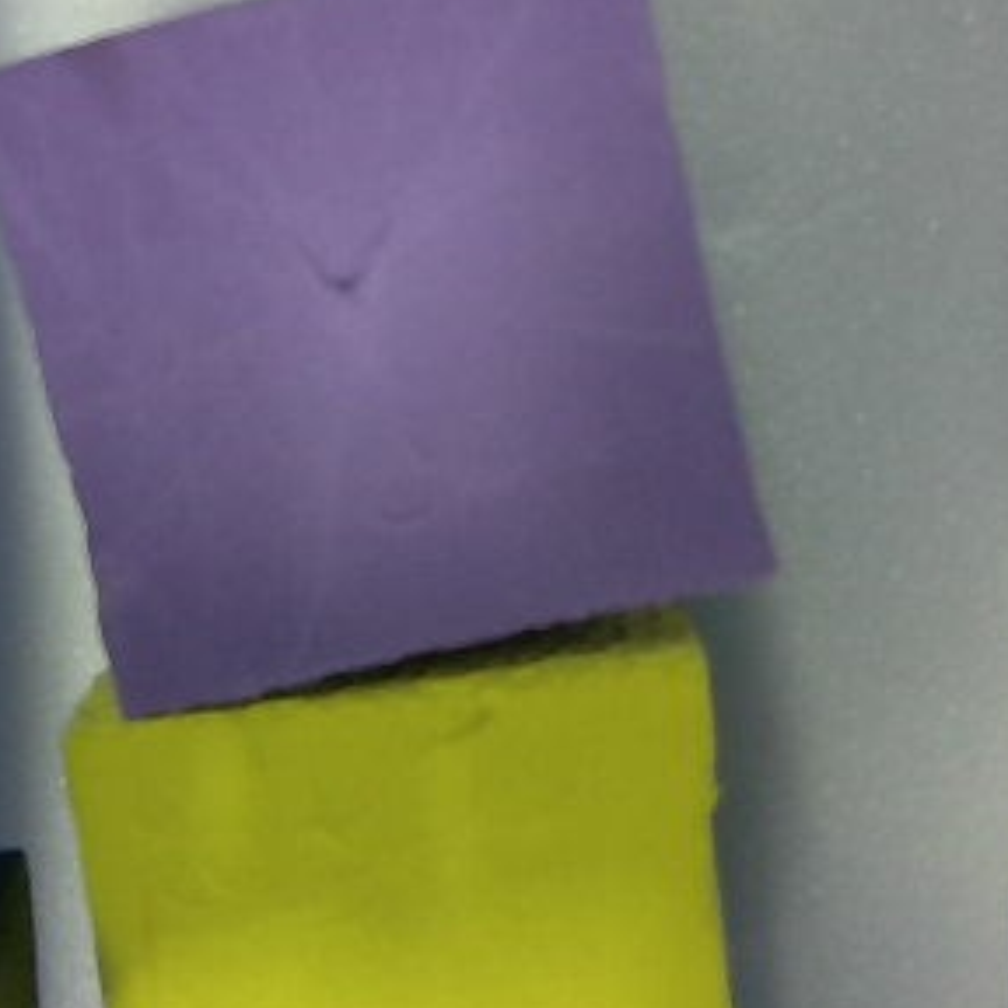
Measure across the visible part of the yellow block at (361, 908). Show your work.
Real span ≈ 5.6 cm
Opposite edges: (97, 934), (717, 874)
Apparent span = sqrt((717 - 97)^2 + (934 - 874)^2) = 623 px
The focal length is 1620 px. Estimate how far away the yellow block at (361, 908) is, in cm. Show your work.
Distance from the camera = focal length * real span / apparent span = 1620 * 5.6 / 623 = 14.6 cm
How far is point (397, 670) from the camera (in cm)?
14.7
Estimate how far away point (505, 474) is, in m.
0.140
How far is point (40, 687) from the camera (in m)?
0.207
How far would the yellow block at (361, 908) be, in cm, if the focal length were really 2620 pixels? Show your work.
Distance from the camera = focal length * real span / apparent span = 2620 * 5.6 / 623 = 23.6 cm
